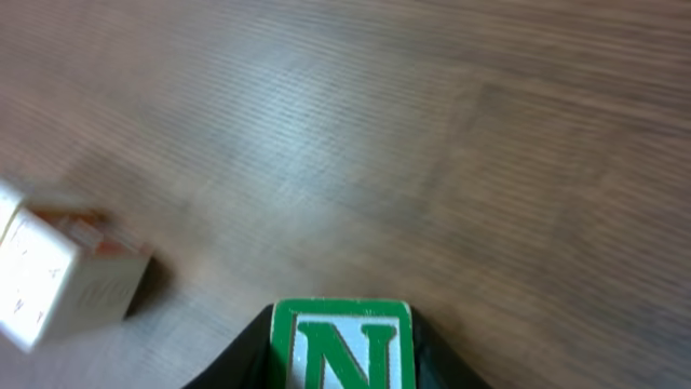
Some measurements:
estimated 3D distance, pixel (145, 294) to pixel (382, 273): 86 mm
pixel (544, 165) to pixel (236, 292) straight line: 101 mm
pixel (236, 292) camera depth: 115 mm
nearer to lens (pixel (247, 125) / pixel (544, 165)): pixel (544, 165)
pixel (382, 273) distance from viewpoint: 103 mm
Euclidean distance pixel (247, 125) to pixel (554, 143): 95 mm
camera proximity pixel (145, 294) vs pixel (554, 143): pixel (554, 143)
